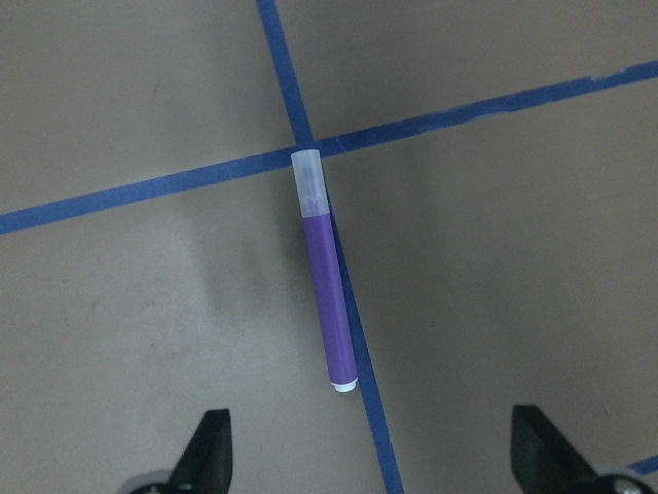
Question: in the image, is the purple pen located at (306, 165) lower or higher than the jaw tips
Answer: higher

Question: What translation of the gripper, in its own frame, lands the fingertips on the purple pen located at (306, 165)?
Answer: 27 mm left, 91 mm up, 106 mm forward

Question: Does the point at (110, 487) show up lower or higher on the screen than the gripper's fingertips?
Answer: lower

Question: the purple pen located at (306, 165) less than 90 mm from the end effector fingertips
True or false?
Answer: false

